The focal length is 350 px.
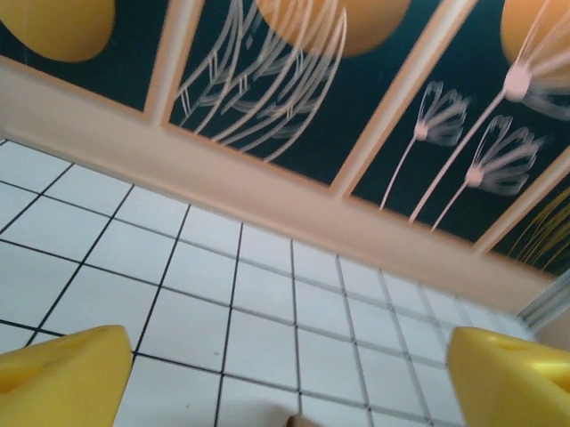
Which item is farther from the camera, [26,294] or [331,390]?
[331,390]

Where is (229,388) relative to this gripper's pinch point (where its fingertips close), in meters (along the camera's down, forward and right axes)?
(0.162, 0.304, -0.063)

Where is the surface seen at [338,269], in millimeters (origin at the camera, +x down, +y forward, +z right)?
(103, 669, 105)

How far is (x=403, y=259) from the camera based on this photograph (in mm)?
762

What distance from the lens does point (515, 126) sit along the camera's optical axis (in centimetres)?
60.0

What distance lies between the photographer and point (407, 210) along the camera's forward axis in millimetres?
694

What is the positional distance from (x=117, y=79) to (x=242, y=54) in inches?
7.93

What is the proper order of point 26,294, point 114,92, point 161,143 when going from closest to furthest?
point 26,294 → point 114,92 → point 161,143

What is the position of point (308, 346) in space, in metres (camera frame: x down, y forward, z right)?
(0.184, 0.494, 0.035)

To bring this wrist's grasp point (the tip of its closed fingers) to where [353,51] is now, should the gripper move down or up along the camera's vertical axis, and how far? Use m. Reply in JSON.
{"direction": "up", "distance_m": 0.283}

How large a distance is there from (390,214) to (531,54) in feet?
1.11

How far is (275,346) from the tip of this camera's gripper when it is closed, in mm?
402

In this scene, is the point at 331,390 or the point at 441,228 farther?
the point at 441,228

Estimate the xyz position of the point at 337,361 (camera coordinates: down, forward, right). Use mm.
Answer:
(206, 495, 77)

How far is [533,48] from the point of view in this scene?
1.741 feet

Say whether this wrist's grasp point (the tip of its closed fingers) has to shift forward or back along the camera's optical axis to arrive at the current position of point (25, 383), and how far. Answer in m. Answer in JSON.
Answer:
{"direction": "back", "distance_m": 0.029}

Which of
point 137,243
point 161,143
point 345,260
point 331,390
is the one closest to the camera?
point 331,390

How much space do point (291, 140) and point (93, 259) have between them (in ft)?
1.17

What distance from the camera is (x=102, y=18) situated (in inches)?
19.65

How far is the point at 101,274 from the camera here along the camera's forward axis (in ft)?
1.45

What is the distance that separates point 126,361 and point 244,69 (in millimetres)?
521

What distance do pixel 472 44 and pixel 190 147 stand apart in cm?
47.6

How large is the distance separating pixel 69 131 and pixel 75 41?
147mm

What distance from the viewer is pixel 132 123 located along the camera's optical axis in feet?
1.92

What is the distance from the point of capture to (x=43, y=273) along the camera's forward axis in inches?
16.06

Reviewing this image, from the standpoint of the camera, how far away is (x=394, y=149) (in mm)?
621
